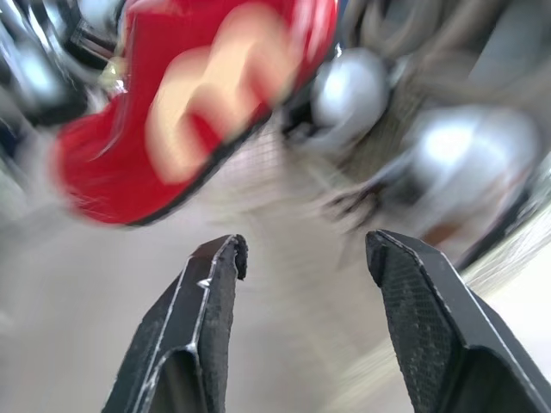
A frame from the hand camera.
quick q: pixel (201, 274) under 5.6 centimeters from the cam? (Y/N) N
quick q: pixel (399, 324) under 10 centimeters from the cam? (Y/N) Y
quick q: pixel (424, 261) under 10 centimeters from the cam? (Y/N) Y
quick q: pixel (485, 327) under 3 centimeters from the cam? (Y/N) N
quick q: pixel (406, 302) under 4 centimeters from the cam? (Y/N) N
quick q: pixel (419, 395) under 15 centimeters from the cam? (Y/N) Y
